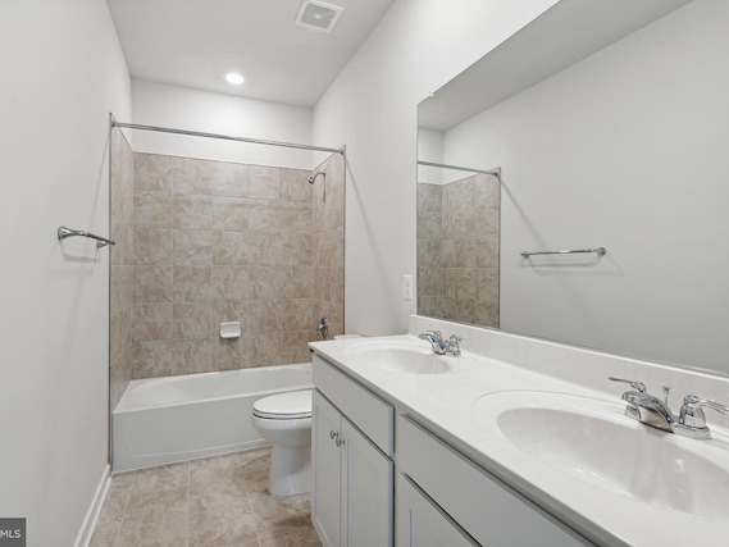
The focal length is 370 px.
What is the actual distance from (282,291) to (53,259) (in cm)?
204

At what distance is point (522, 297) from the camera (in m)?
1.30

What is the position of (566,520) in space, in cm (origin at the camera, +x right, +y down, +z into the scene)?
(28, 35, 53)

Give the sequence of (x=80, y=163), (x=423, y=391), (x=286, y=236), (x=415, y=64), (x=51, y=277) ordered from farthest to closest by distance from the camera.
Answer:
1. (x=286, y=236)
2. (x=415, y=64)
3. (x=80, y=163)
4. (x=51, y=277)
5. (x=423, y=391)

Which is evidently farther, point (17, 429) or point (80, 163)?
point (80, 163)

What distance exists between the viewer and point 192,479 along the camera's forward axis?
2.08m

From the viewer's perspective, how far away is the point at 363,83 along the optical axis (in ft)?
7.72

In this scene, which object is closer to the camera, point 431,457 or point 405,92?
point 431,457

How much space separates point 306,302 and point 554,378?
2.44m

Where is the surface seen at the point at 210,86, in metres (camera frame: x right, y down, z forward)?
(-1.25, -1.51, 2.90)

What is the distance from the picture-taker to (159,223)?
110 inches

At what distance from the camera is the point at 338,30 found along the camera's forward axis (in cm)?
222

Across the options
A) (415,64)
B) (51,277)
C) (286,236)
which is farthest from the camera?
(286,236)

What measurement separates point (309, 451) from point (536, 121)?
1.90m

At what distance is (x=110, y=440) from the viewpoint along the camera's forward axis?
210 cm

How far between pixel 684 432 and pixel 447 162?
121cm

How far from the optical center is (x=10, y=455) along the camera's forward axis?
0.91 m

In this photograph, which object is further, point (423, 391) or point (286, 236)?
point (286, 236)

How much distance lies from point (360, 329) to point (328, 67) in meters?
1.89

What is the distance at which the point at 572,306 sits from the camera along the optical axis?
3.67 ft

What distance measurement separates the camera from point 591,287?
3.49ft

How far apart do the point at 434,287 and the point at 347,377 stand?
0.67 metres

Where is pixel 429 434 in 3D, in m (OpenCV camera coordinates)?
(0.14, 0.36, 0.83)
